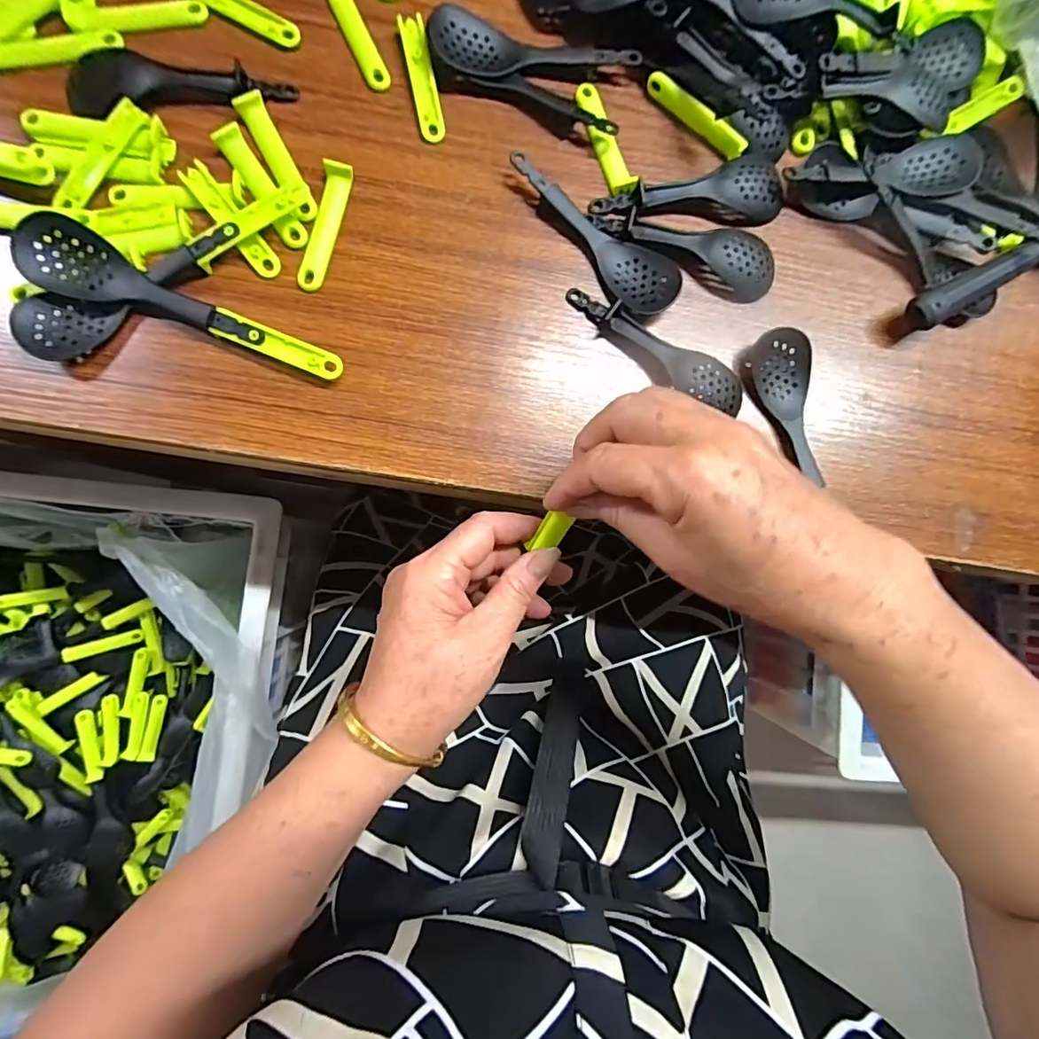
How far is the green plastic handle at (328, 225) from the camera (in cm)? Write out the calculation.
Opposite edges: (340, 161), (309, 293)
Actual size across the view: about 8.1 cm
Size in pixels = sqrt((340 - 309)^2 + (293 - 161)^2) = 136 px
Focal length: about 520 px
Depth = focal length * actual size / size in pixels = 520 * 8.1 / 136 = 31.0 cm
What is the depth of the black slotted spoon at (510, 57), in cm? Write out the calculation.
Opposite edges: (431, 12), (640, 65)
Actual size across the view: about 13.5 cm
Size in pixels = sqrt((640 - 431)^2 + (65 - 12)^2) = 216 px
Depth = focal length * actual size / size in pixels = 520 * 13.5 / 216 = 32.5 cm
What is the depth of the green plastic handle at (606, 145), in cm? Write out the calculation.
Opposite edges: (581, 84), (627, 191)
Actual size across the view: about 7.5 cm
Size in pixels = sqrt((627 - 581)^2 + (191 - 84)^2) = 116 px
Depth = focal length * actual size / size in pixels = 520 * 7.5 / 116 = 33.6 cm
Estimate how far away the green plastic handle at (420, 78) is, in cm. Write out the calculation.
Opposite edges: (408, 16), (435, 144)
Actual size across the view: about 8.2 cm
Size in pixels = sqrt((435 - 408)^2 + (144 - 16)^2) = 131 px
Depth = focal length * actual size / size in pixels = 520 * 8.2 / 131 = 32.5 cm
